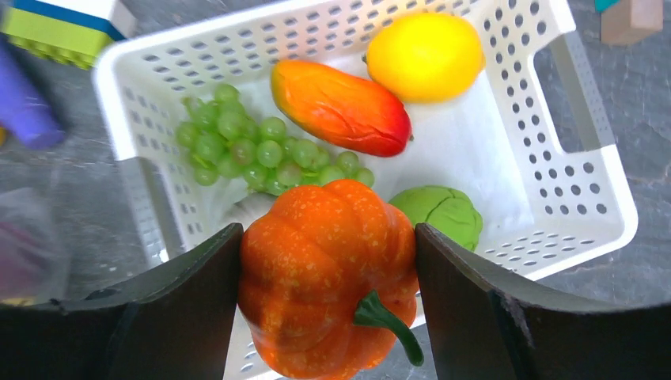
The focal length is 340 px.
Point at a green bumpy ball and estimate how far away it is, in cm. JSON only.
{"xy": [438, 214], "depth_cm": 22.8}
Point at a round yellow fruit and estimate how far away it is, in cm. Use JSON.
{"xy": [426, 55], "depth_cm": 23.9}
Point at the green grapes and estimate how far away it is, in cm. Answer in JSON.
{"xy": [246, 151], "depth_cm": 23.3}
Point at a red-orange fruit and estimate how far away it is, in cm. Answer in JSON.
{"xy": [340, 107], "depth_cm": 23.9}
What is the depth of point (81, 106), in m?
0.268
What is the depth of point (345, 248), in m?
0.113
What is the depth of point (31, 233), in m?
0.260
